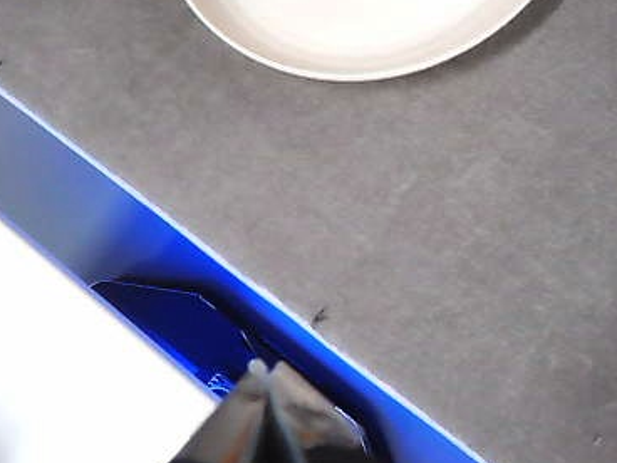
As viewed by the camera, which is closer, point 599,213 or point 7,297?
point 599,213

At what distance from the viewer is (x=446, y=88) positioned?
36.3cm

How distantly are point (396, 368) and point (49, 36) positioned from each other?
249 millimetres

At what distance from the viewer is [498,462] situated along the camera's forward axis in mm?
326

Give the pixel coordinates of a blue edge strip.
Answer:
[141,247]

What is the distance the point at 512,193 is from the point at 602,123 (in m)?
0.051

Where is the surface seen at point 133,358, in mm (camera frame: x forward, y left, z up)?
(354, 83, -60)

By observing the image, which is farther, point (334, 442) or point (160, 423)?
point (160, 423)

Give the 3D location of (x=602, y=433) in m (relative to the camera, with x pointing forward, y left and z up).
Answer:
(0.323, -0.123, -0.085)

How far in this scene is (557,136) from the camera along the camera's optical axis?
0.351 meters

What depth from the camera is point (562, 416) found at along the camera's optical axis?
326 millimetres

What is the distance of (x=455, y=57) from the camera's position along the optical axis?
366 millimetres

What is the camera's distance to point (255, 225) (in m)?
0.362

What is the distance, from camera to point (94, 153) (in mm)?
380

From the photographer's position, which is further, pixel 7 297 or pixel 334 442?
pixel 7 297

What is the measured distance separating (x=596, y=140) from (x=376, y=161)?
98mm

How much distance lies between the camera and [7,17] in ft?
1.321

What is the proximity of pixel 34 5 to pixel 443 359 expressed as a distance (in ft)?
0.921
